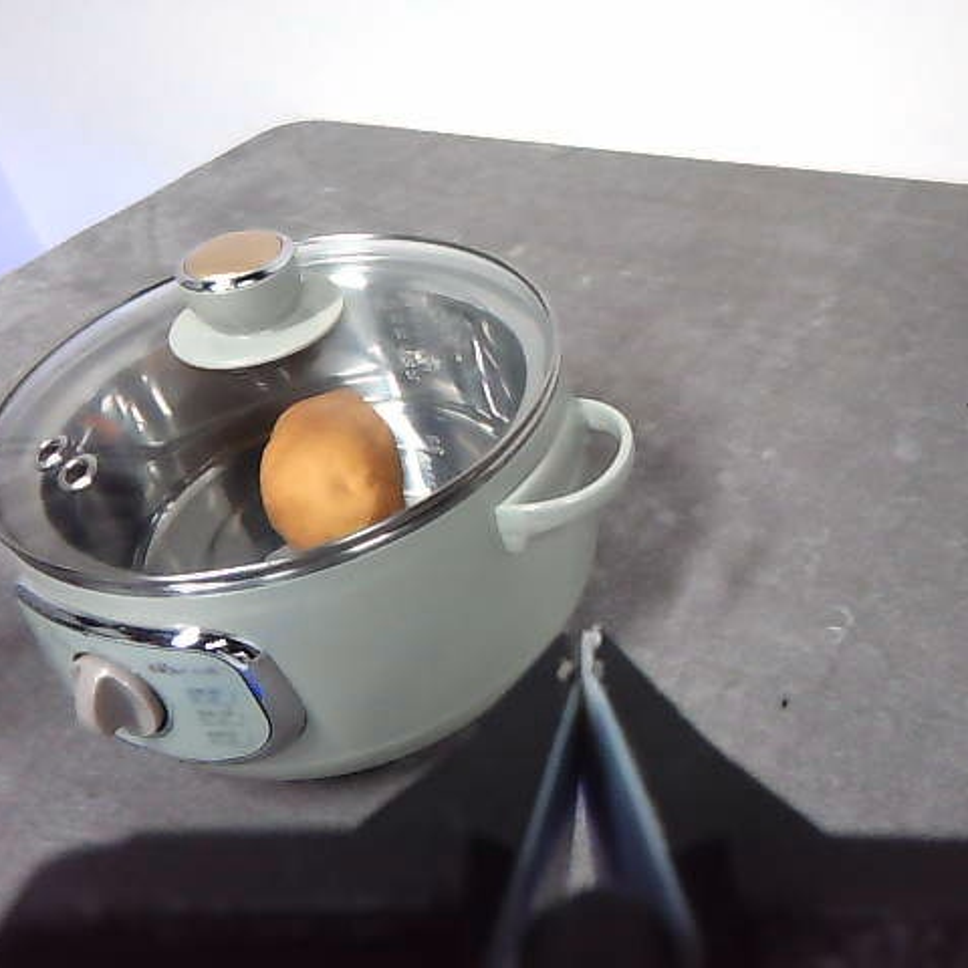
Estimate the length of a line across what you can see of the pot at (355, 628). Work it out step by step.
Physical size ≈ 23.3 cm
Edges: (57, 670), (556, 335)
Size in the image = sqrt((556 - 57)^2 + (670 - 335)^2) = 601 px
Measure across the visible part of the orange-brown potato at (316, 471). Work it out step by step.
Physical size ≈ 6.1 cm
Edges: (261, 490), (395, 445)
Size in the image = sqrt((395 - 261)^2 + (490 - 445)^2) = 141 px
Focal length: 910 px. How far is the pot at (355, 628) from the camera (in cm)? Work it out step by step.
Distance from the camera = focal length * physical size / size in the image = 910 * 23.3 / 601 = 35.3 cm
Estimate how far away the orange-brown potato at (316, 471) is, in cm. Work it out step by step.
Distance from the camera = focal length * physical size / size in the image = 910 * 6.1 / 141 = 39.4 cm
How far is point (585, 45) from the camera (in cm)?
82.6
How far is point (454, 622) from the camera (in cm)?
34.8
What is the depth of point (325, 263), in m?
0.450
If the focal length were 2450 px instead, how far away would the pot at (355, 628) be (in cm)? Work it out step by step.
Distance from the camera = focal length * physical size / size in the image = 2450 * 23.3 / 601 = 95.0 cm
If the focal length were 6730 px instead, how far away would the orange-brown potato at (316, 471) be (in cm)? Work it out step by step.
Distance from the camera = focal length * physical size / size in the image = 6730 * 6.1 / 141 = 291.2 cm
